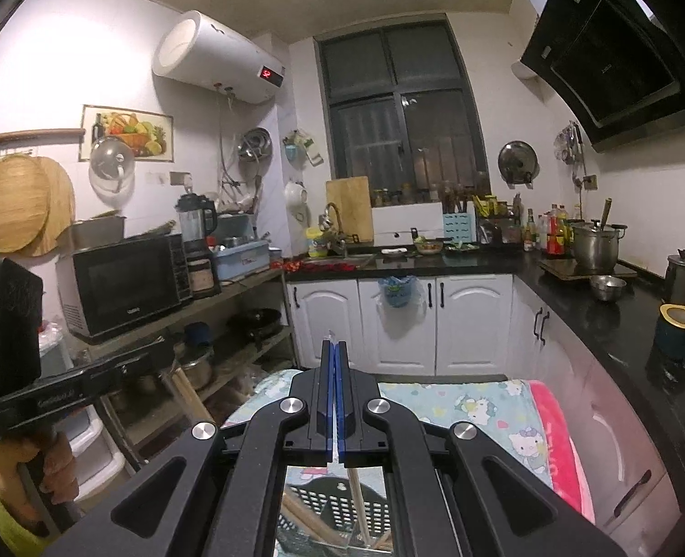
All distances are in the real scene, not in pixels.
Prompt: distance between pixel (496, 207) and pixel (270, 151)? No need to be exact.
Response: 1.5m

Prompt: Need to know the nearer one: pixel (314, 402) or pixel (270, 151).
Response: pixel (314, 402)

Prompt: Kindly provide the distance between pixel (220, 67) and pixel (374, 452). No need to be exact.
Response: 1.7m

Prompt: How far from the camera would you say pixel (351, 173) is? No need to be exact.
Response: 2.0m

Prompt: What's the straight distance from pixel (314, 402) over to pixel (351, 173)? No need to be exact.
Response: 2.1m

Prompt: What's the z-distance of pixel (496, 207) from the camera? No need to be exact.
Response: 1.5m

